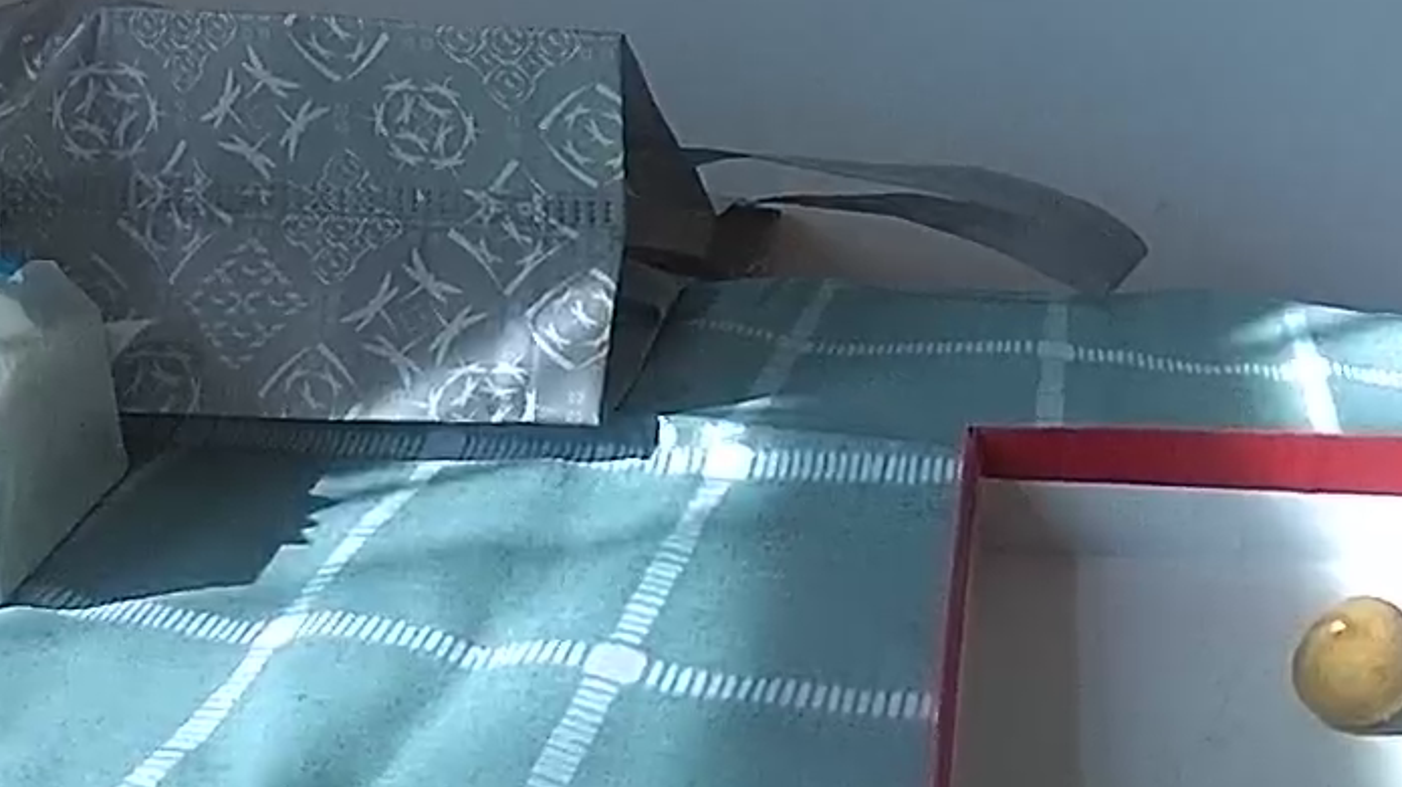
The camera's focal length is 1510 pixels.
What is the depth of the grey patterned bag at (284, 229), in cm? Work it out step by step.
Real size ≈ 12.2 cm
Edges: (269, 415), (302, 15)
Size in the image = √((302 − 269)² + (415 − 15)²) = 401 px
Depth = focal length × real size ÷ size in the image = 1510 × 12.2 ÷ 401 = 45.9 cm
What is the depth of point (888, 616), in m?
0.36
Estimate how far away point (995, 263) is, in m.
0.60
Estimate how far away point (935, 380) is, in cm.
48.4
